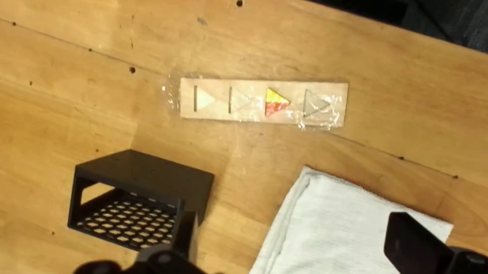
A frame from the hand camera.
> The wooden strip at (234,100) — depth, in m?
0.466 metres.
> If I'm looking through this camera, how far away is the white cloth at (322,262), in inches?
19.9 inches.
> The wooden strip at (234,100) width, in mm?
52 millimetres.
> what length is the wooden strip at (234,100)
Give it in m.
0.216 metres.
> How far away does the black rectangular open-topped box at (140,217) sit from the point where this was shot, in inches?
19.1 inches.
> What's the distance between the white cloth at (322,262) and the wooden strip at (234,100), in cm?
26.1 centimetres.
